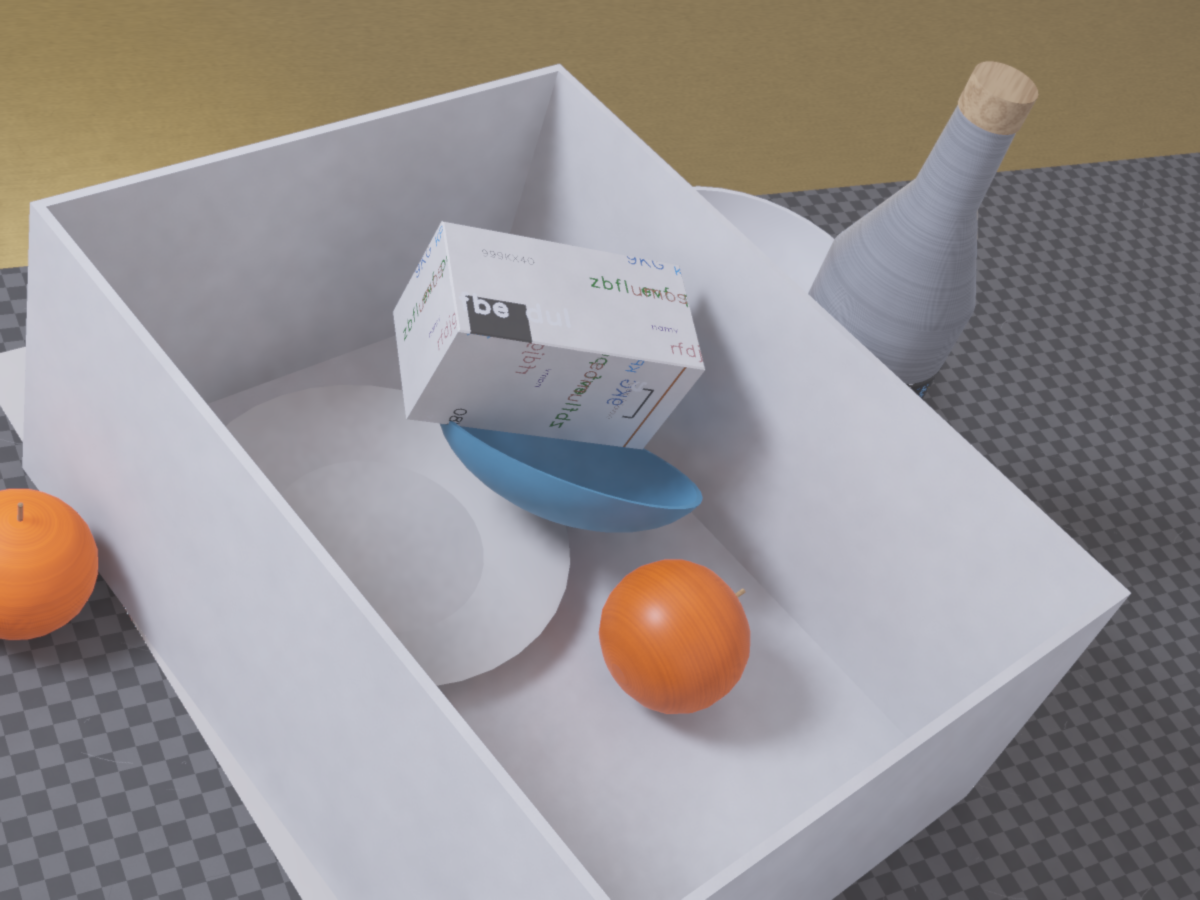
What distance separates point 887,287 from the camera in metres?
0.77

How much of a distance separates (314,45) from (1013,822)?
2.05 metres

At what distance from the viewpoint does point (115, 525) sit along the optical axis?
746 millimetres

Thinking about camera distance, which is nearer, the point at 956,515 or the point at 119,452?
the point at 119,452

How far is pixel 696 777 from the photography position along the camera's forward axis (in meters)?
0.79

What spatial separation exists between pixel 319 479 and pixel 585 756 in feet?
0.66

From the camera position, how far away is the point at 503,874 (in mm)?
584

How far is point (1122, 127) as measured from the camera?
3.10 meters

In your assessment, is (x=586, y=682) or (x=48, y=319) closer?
(x=48, y=319)

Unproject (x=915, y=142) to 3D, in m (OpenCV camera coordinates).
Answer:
(0.551, -0.537, 2.867)

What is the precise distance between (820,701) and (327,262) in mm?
341

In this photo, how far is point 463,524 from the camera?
2.802 ft

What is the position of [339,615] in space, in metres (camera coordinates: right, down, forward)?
(-0.097, 0.061, 0.610)

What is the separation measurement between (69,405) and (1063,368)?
0.66 meters

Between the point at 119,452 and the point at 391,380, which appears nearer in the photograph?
the point at 119,452

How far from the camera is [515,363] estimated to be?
0.76 meters

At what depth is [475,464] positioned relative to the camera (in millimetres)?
784

